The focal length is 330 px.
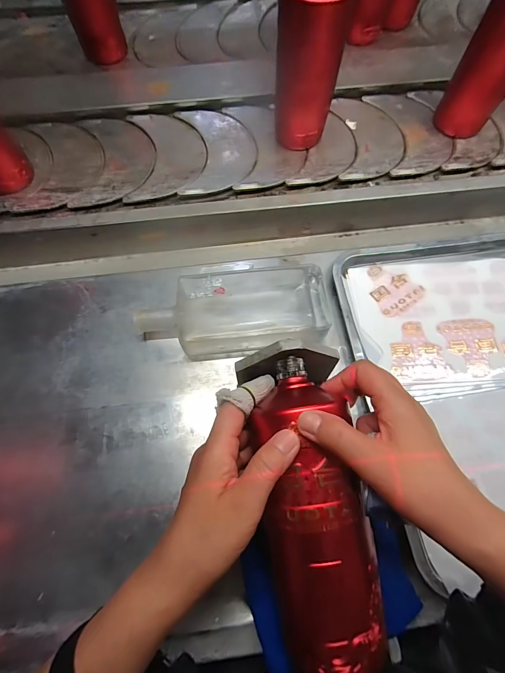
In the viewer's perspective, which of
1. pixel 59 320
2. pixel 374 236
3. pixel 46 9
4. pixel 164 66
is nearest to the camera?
pixel 59 320

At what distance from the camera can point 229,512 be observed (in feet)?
0.684

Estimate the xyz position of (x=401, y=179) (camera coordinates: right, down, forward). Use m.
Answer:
(0.223, -0.235, 0.497)

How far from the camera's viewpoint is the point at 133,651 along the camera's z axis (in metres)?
0.199

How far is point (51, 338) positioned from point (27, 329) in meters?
0.038

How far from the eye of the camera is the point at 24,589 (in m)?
0.320

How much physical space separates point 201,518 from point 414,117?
64.7cm

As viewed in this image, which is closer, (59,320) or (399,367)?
(399,367)

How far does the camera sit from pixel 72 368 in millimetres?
408

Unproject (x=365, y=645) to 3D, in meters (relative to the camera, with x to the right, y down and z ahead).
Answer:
(0.074, 0.203, 0.218)

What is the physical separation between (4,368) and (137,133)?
402mm

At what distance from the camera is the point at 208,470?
0.229 metres

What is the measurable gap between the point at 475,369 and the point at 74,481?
0.476 m

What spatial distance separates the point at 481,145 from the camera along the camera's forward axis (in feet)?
1.689

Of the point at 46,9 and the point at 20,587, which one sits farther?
the point at 46,9

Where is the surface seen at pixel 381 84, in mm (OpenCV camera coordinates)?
(216, -424, 558)

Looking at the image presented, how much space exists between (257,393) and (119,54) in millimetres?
695

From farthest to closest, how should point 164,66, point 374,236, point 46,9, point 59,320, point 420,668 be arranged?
point 46,9
point 164,66
point 374,236
point 59,320
point 420,668

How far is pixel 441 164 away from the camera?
0.493 meters

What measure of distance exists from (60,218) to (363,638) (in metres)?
0.554

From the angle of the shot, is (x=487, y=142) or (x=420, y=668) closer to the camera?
(x=420, y=668)

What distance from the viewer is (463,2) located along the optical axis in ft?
2.206

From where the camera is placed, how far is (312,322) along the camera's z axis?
0.382 metres
